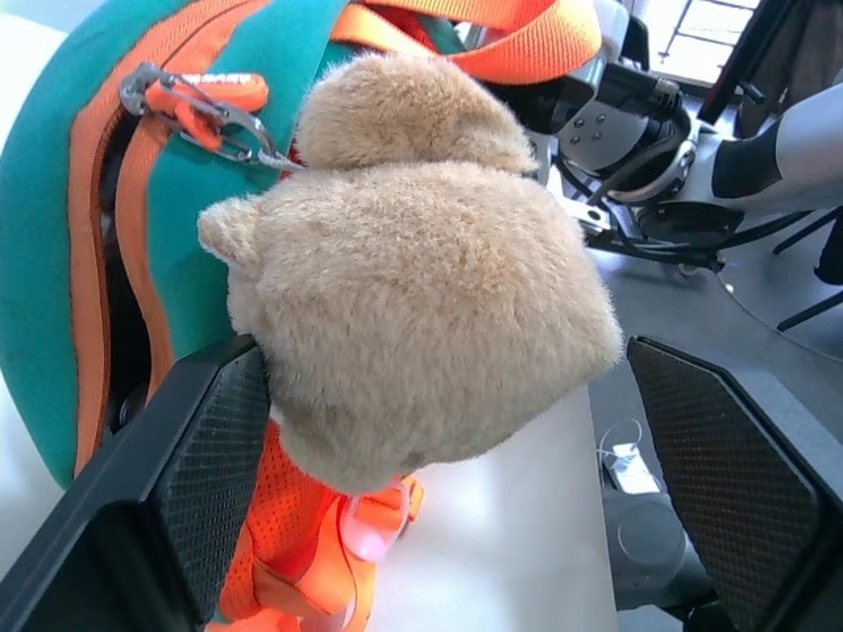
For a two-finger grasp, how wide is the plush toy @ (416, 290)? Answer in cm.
Measured across, the plush toy @ (416, 290) comes to 6.4 centimeters.
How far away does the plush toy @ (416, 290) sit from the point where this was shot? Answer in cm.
The distance from the camera to the plush toy @ (416, 290) is 8.7 centimeters.
